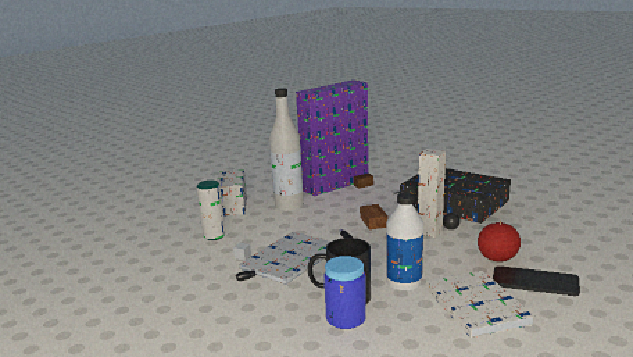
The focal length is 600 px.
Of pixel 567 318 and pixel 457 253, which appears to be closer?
pixel 567 318

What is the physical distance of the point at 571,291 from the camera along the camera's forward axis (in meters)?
1.101

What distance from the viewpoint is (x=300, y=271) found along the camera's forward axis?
4.001 ft

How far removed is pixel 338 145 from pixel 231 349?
30.31 inches

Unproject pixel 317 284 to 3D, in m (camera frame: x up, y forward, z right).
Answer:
(-0.198, 1.120, 0.001)

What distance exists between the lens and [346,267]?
3.306 feet

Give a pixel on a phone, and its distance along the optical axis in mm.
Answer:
(537,281), 1138 mm

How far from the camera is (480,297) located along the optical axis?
1.074 m

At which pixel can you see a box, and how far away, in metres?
[431,191], 1.323 metres

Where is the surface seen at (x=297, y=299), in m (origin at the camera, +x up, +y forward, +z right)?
(-0.230, 1.129, -0.036)

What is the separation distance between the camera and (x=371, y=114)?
2.425 meters

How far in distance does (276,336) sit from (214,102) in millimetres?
1941

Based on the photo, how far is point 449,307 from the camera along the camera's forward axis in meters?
1.056

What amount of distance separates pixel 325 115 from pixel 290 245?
1.333ft

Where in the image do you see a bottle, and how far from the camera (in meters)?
(285, 157), 1.497 meters

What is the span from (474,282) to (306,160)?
0.633 meters

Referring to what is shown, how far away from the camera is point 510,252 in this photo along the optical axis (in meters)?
1.198

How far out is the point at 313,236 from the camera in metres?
1.361
